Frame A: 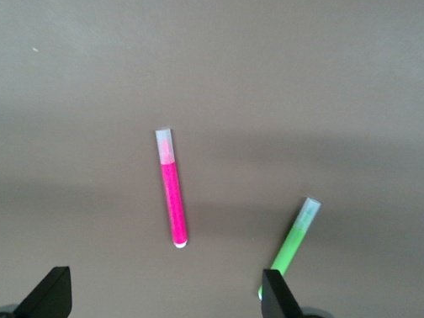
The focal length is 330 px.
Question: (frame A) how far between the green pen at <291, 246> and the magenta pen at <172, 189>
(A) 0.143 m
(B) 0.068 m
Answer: A

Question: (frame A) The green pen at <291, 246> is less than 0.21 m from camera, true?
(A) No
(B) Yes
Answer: A

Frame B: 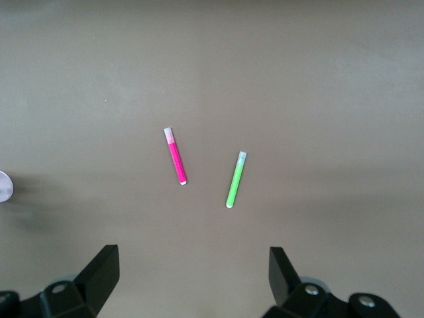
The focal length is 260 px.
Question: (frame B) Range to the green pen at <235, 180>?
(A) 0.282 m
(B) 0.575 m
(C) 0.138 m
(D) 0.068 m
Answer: B

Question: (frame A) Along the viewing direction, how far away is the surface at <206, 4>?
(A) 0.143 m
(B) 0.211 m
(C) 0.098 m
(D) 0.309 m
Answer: D

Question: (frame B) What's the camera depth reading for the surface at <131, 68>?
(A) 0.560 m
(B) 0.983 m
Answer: A

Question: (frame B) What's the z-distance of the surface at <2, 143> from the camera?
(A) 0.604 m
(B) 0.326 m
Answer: A

